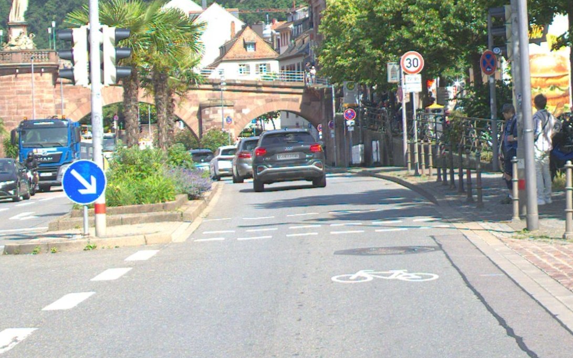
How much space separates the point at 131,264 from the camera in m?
20.6

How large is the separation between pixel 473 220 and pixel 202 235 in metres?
3.94

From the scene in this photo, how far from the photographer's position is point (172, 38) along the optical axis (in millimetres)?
35767

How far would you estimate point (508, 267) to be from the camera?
1795cm

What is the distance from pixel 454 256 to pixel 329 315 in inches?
226

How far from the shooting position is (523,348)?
1164 centimetres

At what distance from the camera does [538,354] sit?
11.2 metres

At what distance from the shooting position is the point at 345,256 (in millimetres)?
20174

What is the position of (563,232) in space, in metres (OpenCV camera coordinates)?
(3.44, 0.66, 22.28)

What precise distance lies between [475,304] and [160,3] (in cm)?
2223

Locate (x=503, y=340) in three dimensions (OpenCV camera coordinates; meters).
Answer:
(1.44, 1.07, 11.94)

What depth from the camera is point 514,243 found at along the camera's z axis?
2089 cm

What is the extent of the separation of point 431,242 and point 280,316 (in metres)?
7.87

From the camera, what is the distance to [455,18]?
52.6m

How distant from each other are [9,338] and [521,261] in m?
6.83

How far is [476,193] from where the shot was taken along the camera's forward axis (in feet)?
106

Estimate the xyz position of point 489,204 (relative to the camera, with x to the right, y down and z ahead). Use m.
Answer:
(3.40, 0.43, 30.13)

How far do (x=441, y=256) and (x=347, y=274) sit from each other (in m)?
2.10
